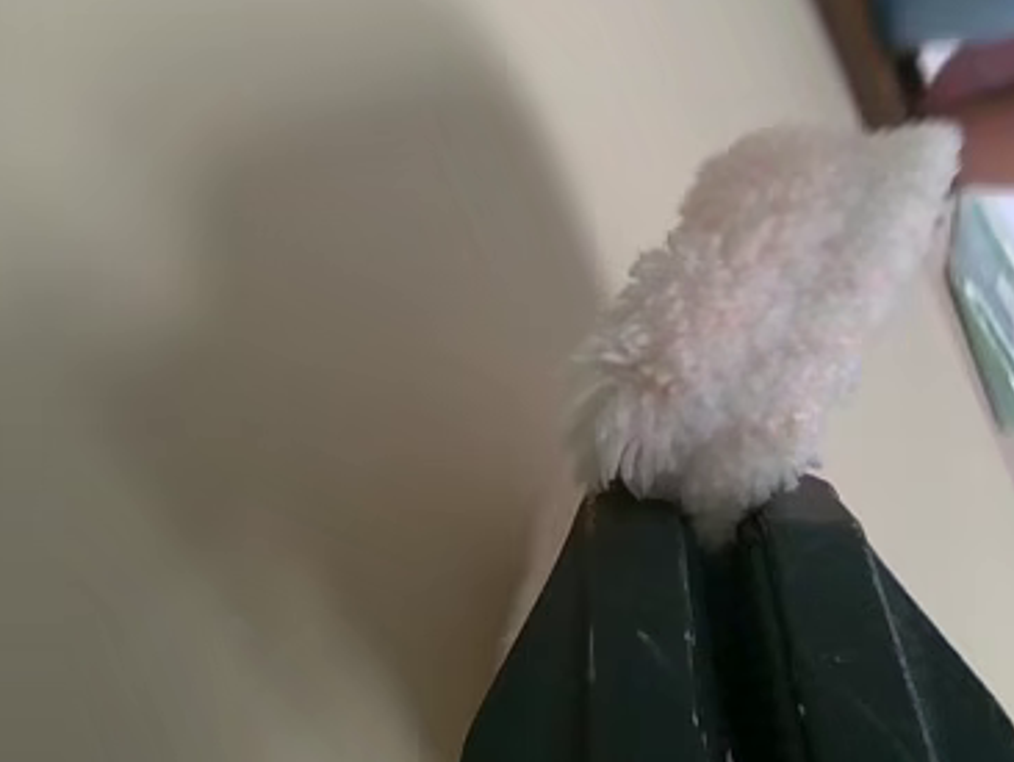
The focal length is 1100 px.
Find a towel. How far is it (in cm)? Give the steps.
Pixel: (777, 297)
Opposite edges: (664, 239), (860, 365)
Span in pixels = sqrt((860 - 664)^2 + (365 - 239)^2) = 233 px
True span: about 2.0 cm
Depth = focal length * true span / span in pixels = 1100 * 2.0 / 233 = 9.4 cm
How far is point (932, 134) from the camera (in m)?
0.10
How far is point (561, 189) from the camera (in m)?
0.20
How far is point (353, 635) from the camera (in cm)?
12.2
